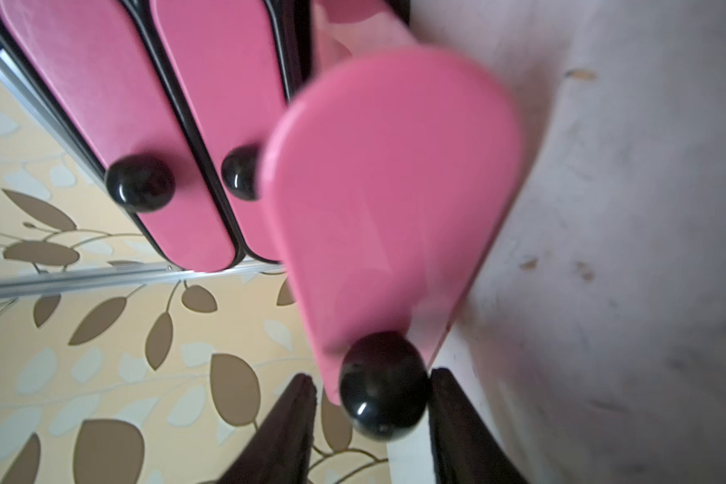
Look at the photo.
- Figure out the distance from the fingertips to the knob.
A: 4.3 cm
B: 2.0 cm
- B
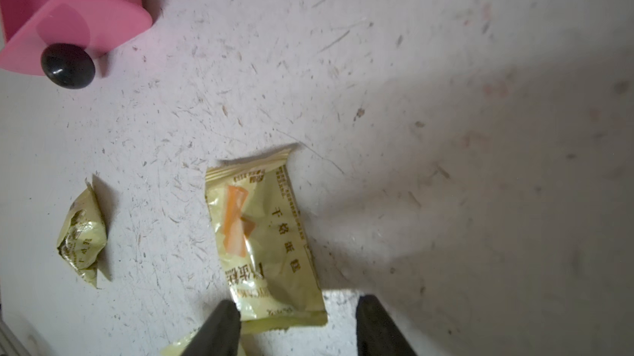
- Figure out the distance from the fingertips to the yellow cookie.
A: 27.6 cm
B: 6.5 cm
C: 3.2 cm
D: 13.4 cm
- C
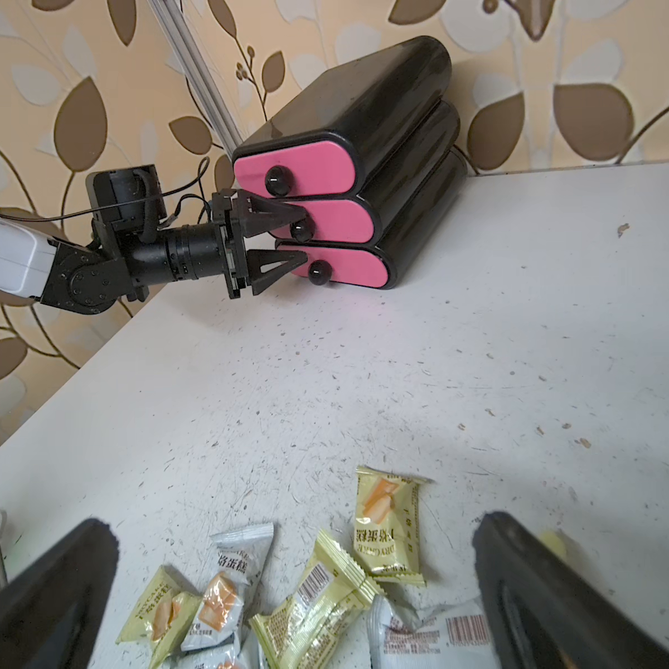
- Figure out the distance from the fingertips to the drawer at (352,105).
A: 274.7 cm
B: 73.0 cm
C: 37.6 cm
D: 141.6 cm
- C
